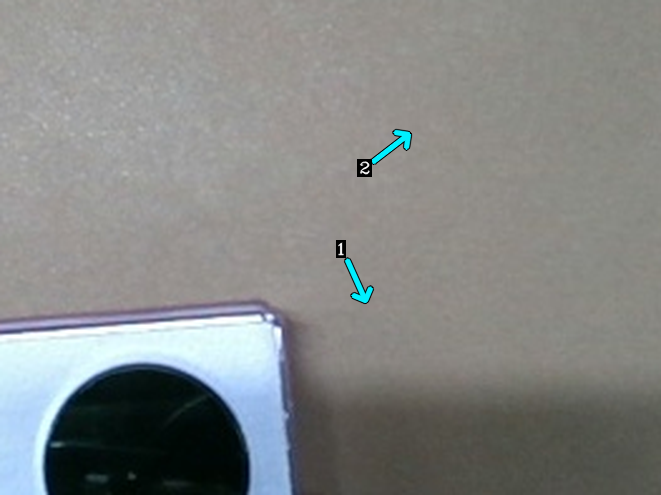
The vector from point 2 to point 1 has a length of 1.2 inches.
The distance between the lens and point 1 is 6.7 inches.
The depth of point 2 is 6.8 inches.
